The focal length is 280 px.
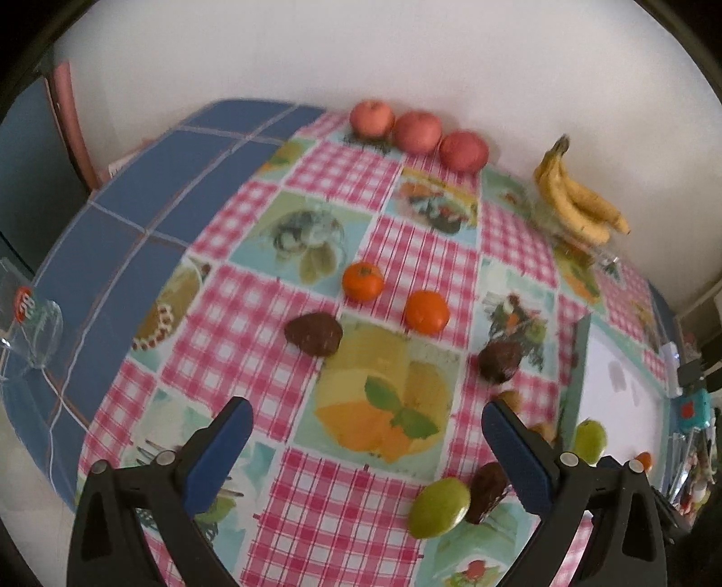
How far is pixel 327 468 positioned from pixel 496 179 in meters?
0.479

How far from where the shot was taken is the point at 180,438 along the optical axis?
0.164m

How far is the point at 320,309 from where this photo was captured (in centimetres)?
23.5

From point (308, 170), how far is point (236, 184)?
92 mm

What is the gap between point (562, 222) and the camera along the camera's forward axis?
0.973ft

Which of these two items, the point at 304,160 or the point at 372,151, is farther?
the point at 372,151

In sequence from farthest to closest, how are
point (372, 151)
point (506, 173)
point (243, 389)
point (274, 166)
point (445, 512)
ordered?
point (506, 173)
point (372, 151)
point (274, 166)
point (243, 389)
point (445, 512)

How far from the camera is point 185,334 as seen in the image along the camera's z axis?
202 mm

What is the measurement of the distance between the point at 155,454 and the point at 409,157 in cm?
47.3

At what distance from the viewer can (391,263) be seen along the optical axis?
0.882 feet

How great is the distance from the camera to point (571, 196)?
0.989 ft

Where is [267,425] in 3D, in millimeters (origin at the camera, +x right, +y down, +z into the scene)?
(-73, 80, 186)

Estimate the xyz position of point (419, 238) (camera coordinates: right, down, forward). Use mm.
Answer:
(59, -87, 290)

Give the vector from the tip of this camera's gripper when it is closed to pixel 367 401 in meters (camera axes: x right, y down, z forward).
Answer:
(0.002, 0.030, 0.078)

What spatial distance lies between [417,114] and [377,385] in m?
0.382

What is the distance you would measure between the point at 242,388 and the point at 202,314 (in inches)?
3.01

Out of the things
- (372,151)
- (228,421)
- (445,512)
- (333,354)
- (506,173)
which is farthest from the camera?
(506,173)

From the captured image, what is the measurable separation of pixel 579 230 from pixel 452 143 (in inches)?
8.83

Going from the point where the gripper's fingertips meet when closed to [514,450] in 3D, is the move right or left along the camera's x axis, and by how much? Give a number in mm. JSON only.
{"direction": "right", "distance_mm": 52}

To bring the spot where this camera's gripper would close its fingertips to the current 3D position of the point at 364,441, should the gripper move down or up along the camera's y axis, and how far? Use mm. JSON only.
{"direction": "down", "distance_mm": 58}

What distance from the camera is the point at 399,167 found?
340 mm

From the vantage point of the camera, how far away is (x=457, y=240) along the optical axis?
29.7 cm

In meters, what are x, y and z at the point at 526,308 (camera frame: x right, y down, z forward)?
(0.183, -0.011, 0.278)

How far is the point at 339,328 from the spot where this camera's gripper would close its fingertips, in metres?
0.083

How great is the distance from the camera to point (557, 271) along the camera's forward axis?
1.025ft

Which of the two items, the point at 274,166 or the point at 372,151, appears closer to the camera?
the point at 274,166

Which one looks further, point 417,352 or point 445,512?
point 417,352
